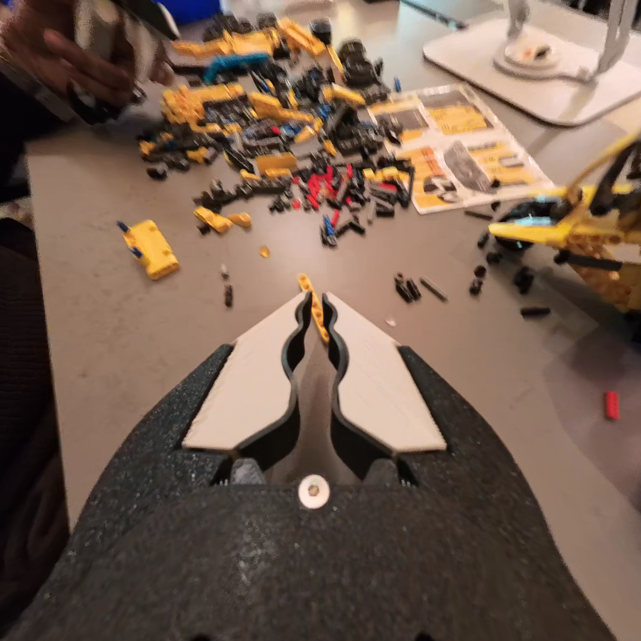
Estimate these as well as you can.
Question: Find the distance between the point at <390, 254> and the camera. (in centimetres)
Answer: 21.4

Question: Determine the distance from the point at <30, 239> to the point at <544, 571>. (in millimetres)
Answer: 472

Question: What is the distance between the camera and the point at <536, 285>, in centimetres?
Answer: 19.6

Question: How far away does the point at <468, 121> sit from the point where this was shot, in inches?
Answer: 11.4

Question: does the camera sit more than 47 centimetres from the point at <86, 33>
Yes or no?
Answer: no

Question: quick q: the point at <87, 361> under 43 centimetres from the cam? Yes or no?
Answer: yes

